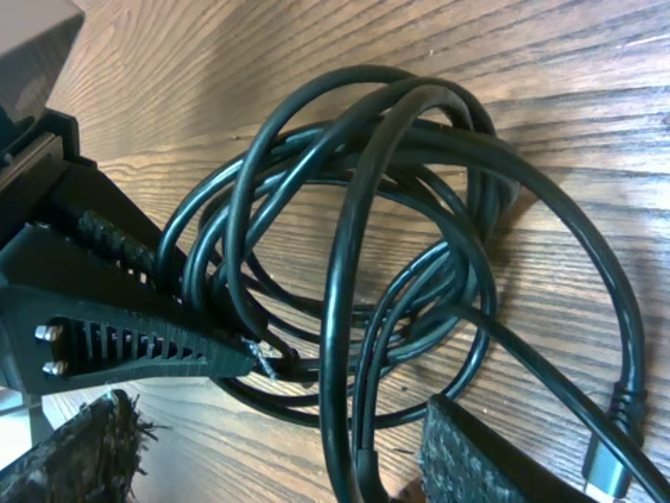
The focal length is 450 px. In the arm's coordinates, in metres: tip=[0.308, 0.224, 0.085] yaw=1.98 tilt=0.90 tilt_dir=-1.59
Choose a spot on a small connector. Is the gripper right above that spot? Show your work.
Small connector: pixel (605, 472)
Going straight down, the gripper lands at: (483, 337)
Gap right in the picture ≈ 0.037 m
Gap up in the picture ≈ -0.031 m
Picture right, in the arm's axes = (cos(yaw), sin(yaw)) = (cos(1.98), sin(1.98)) = (-0.398, 0.917)
Picture up, in the arm's axes = (-sin(yaw), cos(yaw)) = (-0.917, -0.398)
Move = gap right × picture right + gap up × picture up = 0.037 × (-0.398, 0.917) + (-0.031) × (-0.917, -0.398) = (0.014, 0.046) m
Goal = tip + move = (0.308, 0.224) + (0.014, 0.046) = (0.322, 0.270) m
Distance to move = √(0.014² + 0.046²) = 0.048 m
Lined up (within 0.02 m)? 0.048 ≥ 0.02, so no
